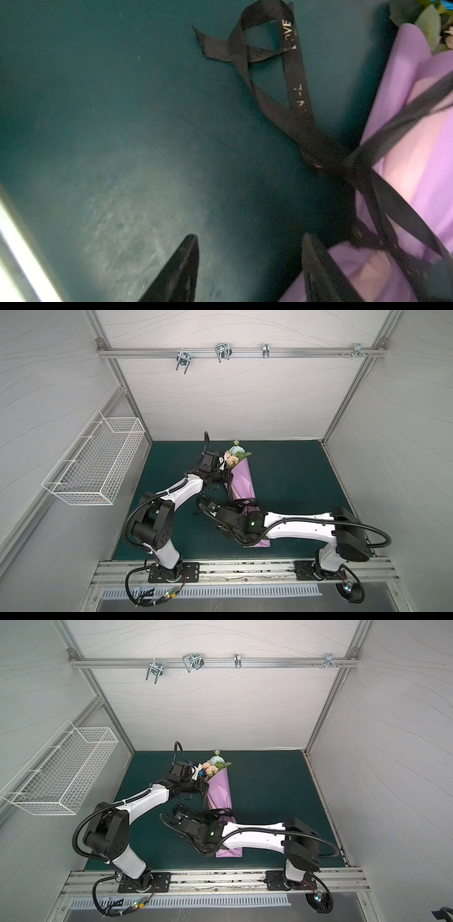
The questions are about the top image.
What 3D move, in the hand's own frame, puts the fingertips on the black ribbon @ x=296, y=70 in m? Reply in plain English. Shift 0.061 metres right, 0.026 metres up and 0.191 metres forward.
